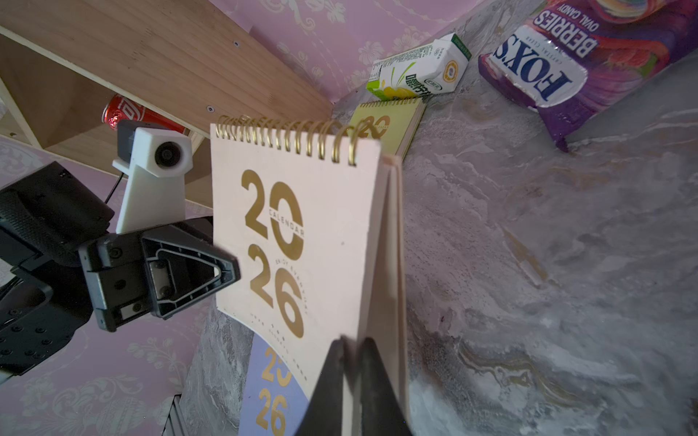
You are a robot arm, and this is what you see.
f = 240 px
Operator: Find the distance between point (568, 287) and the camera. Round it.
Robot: 17 centimeters
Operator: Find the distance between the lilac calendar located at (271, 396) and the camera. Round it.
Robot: 30 centimeters
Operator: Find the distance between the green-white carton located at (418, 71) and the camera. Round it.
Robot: 30 centimeters
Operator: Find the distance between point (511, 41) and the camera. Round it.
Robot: 22 centimeters
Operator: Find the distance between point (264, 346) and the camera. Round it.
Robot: 34 centimeters
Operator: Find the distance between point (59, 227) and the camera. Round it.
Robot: 20 centimeters
